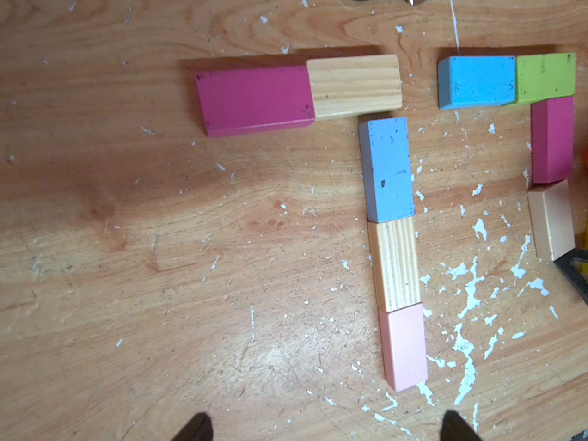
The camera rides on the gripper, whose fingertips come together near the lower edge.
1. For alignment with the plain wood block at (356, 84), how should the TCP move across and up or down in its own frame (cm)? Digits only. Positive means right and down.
[+1.8, -8.8]
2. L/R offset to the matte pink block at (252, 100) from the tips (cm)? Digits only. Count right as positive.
-4.0
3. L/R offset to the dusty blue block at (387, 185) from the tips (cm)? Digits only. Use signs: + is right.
+4.0
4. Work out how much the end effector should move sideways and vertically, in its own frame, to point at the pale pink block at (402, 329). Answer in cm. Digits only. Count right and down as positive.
[+5.6, +6.0]
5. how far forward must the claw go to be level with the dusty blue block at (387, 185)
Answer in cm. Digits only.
13.6
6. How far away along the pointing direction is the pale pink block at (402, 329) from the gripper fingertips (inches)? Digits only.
4.5
